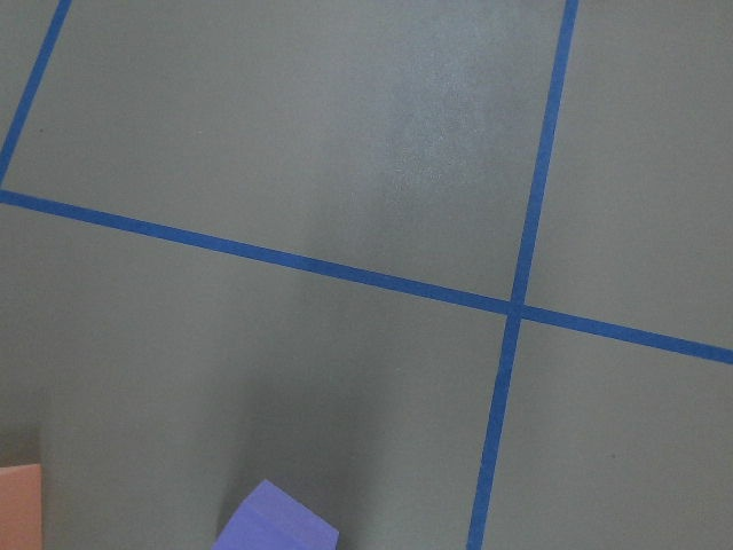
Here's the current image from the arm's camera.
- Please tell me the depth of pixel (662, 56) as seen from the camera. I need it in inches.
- 15.5 in
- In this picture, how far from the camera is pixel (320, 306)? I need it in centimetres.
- 37.2 cm
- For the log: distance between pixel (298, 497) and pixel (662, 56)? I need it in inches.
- 16.2 in
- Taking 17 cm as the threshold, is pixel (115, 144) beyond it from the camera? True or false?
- True
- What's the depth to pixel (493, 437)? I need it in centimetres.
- 35.3 cm
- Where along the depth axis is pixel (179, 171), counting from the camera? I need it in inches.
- 15.5 in
